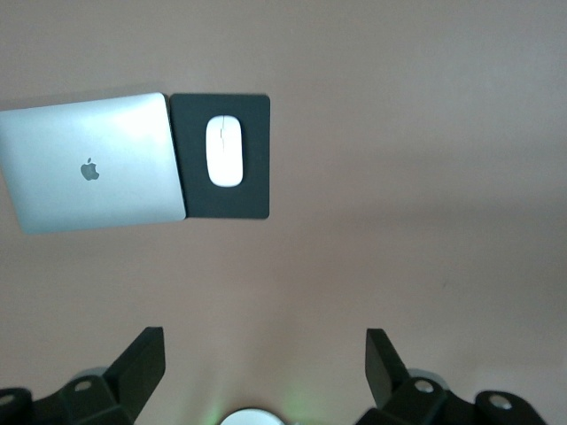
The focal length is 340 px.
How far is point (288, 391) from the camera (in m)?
0.69
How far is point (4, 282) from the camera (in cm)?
64.4
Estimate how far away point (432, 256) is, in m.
0.61
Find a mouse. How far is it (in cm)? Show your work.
Location: (223, 141)
Endpoints: (222, 115), (225, 187)
Size in pixels = √((225 − 222)² + (187 − 115)²) = 72 px
Actual size ≈ 11.7 cm
Depth = focal length × actual size ÷ size in pixels = 340 × 11.7 ÷ 72 = 55.2 cm
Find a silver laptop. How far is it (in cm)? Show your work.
Location: (85, 164)
Endpoints: (82, 102), (97, 226)
Size in pixels = √((97 − 82)² + (226 − 102)²) = 125 px
Actual size ≈ 21.0 cm
Depth = focal length × actual size ÷ size in pixels = 340 × 21.0 ÷ 125 = 57.1 cm
